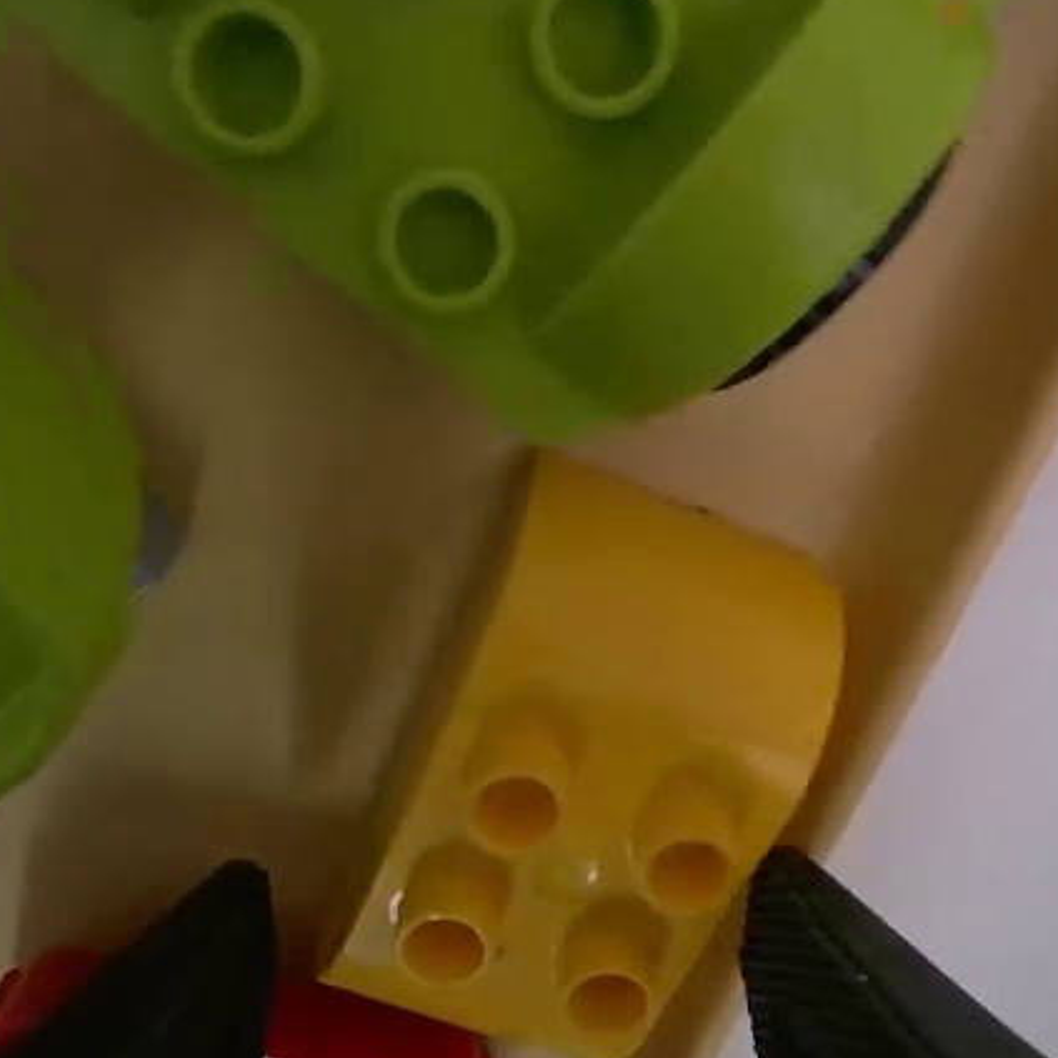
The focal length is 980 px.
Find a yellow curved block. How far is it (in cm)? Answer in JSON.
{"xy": [651, 634], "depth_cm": 7.9}
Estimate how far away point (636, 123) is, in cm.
6.6
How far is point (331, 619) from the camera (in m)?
0.10
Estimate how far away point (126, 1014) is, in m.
0.06
